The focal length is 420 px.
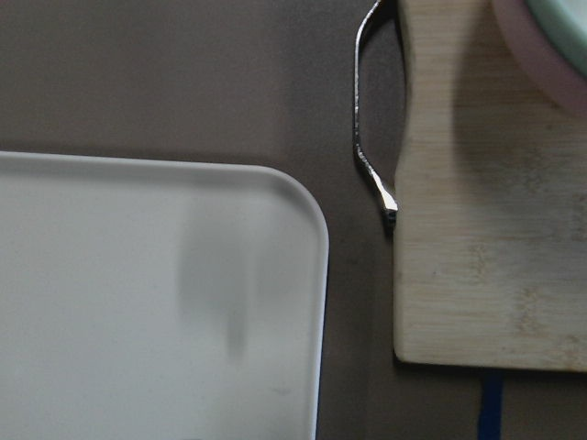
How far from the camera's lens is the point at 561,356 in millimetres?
170

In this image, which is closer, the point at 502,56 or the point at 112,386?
the point at 502,56

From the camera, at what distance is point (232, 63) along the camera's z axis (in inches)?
8.08

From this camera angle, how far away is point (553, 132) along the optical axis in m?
0.17

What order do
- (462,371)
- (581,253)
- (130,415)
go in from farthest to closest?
(130,415) → (462,371) → (581,253)

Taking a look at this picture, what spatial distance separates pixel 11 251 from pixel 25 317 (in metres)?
0.04

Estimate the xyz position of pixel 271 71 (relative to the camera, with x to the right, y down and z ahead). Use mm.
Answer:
(-11, -71, 203)

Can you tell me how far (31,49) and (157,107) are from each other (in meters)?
0.08

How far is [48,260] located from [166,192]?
0.07 m

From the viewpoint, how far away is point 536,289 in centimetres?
17.1

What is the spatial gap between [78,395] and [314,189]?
0.519ft

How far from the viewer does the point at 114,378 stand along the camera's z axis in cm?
21.1

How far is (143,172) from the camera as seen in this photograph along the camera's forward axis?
0.21m

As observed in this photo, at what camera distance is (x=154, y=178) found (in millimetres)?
209

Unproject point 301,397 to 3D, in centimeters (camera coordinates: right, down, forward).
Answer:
(0.4, 8.4, 19.9)

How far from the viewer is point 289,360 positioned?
20.0cm

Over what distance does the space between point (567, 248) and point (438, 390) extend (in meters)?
0.08

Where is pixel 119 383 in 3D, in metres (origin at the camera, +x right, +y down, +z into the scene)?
(-0.087, 0.083, 0.211)

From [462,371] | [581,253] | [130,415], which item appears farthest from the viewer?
[130,415]

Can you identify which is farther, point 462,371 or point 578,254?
point 462,371

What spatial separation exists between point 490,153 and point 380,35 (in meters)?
0.07

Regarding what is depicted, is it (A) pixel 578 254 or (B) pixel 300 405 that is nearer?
(A) pixel 578 254

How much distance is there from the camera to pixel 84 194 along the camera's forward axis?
0.703 feet
